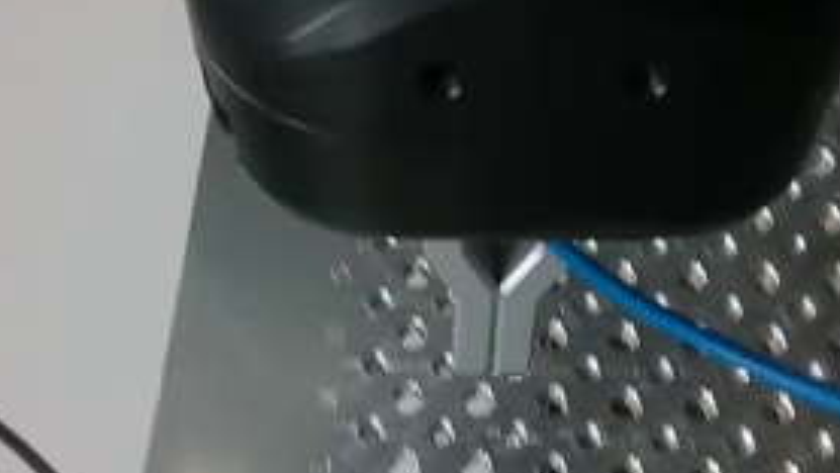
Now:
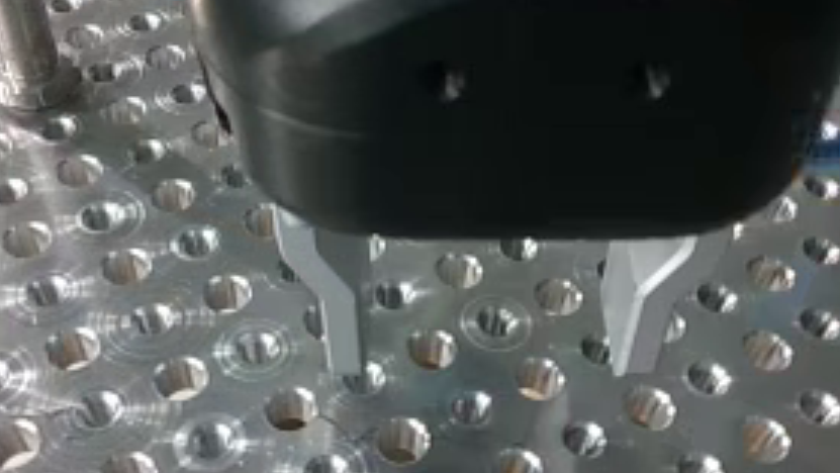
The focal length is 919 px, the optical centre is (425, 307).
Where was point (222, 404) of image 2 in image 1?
[803, 353]
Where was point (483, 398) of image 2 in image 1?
out of view
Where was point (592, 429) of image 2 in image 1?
out of view
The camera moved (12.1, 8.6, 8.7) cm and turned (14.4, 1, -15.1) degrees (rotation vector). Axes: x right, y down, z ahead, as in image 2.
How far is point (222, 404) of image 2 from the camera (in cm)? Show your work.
Match in image 1: (803, 353)
Lens distortion: small
With the camera's turn undone = (803, 353) rotated by (-14.4, -1, 15.1) degrees = (749, 691)
Shift in x = 749 − 222 = 527 px
Pixels from centre = 749 − 425 = 324 px
Depth = (focal length × move right − pixels from centre × move ahead) / shift = (919 × 12.1 − 324 × 8.7) / 527 = (11119.9 − 2818.8) / 527 = 8301.1 / 527 = 15.8 cm
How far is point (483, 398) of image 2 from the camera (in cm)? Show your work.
Match in image 1: out of view, so can't triangulate
Estimated depth ≈ 16.4 cm
